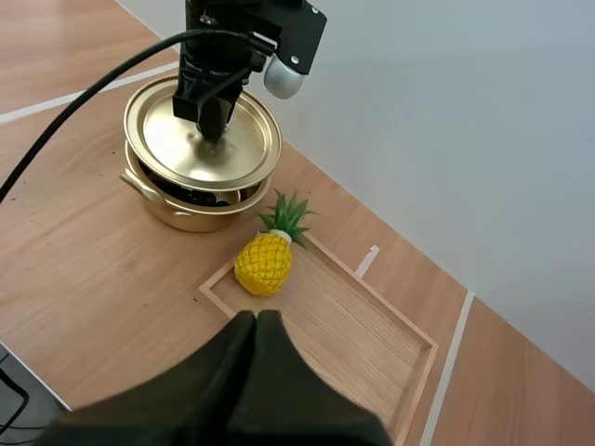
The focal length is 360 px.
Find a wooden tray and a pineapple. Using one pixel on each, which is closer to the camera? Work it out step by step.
Wooden tray: pixel (368, 352), depth ≈ 42.4 cm
Pineapple: pixel (263, 264), depth ≈ 37.1 cm
Depths: 37.1 < 42.4
Closer to the camera: pineapple
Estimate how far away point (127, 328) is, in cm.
34.6
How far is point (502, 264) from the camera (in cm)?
51.3
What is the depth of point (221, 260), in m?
0.43
